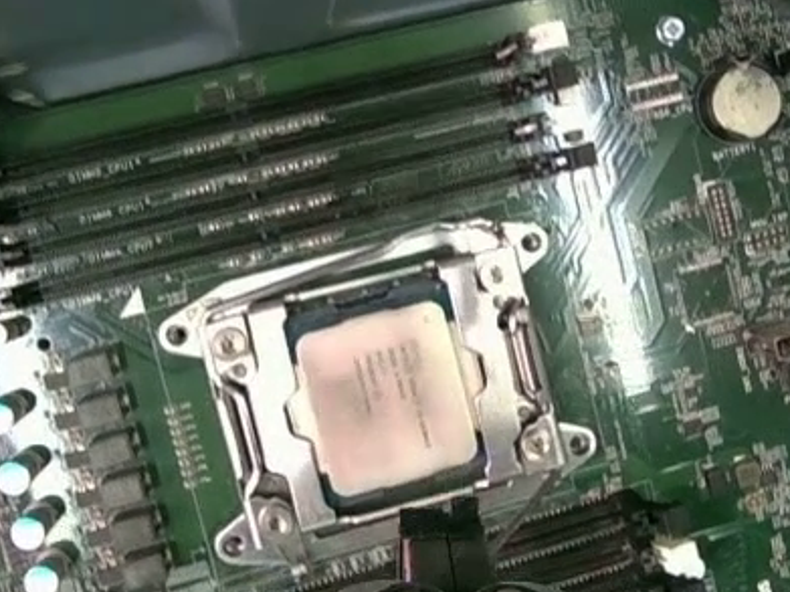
(1) width of the chip at (384, 405) (cm)? Just the number.
Solution: 4.4
(2) please estimate depth for the chip at (384, 405)
Give it in cm. Just the number.
Solution: 20.1
